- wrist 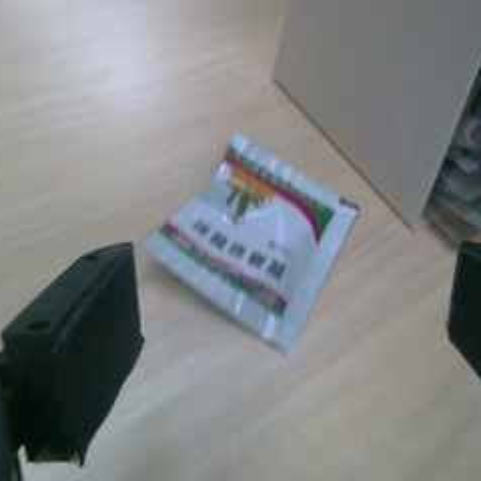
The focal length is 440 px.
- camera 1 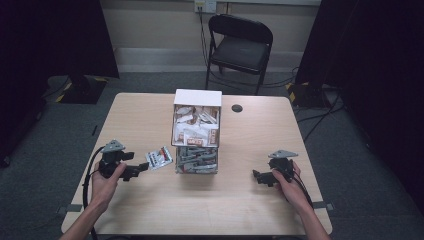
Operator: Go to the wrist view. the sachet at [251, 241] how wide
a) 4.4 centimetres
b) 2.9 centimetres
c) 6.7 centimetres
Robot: c
